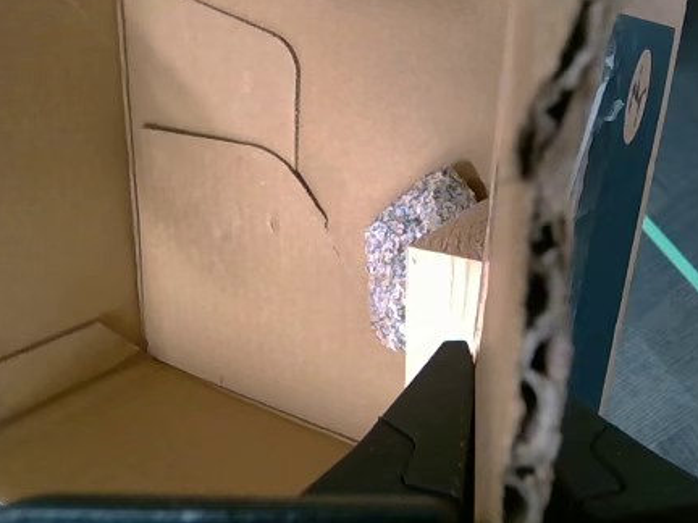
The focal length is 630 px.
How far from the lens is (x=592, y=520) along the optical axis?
53mm

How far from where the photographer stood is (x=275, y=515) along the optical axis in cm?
3.4

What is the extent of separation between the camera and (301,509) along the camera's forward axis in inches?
1.35

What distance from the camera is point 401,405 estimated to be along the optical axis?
77 mm

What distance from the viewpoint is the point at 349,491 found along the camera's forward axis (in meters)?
0.058

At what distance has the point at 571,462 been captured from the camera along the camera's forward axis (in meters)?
0.062

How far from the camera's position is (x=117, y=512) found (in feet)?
0.115
